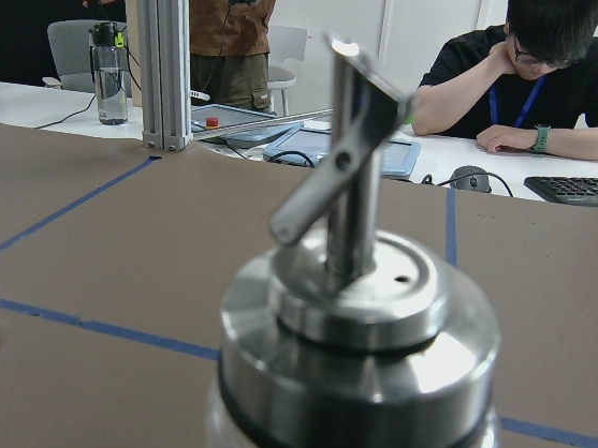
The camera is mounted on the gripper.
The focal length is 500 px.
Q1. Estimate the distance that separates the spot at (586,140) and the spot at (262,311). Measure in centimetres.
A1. 120.7 centimetres

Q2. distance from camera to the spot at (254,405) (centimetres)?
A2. 14.5 centimetres

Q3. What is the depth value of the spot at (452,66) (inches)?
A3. 50.5 inches

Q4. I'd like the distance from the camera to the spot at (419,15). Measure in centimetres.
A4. 228.2 centimetres

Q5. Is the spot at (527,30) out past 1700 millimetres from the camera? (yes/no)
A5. No

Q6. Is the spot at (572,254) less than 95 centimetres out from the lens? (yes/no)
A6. Yes

